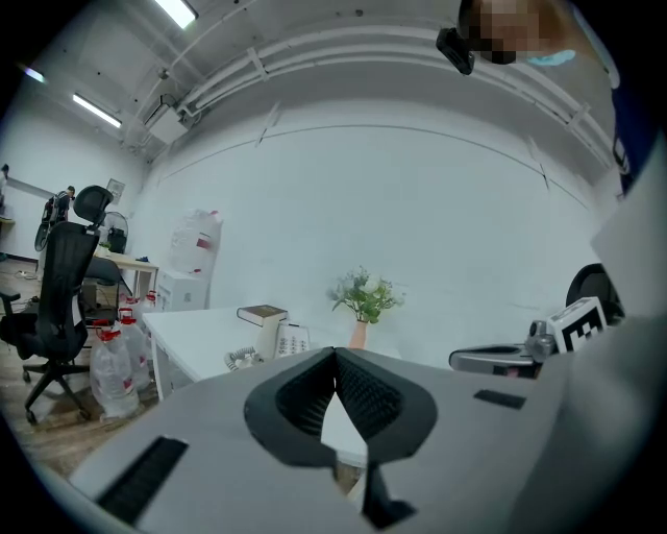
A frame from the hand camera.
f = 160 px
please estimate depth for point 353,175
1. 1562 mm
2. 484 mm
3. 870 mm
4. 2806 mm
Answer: 3. 870 mm
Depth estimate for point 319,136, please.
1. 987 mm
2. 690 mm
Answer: 1. 987 mm
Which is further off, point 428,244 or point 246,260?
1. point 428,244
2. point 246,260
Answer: 2. point 246,260
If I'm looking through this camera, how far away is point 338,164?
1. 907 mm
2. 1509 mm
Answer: 1. 907 mm
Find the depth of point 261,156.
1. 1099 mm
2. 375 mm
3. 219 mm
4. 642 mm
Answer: 1. 1099 mm
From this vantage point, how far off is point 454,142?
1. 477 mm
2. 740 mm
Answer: 2. 740 mm
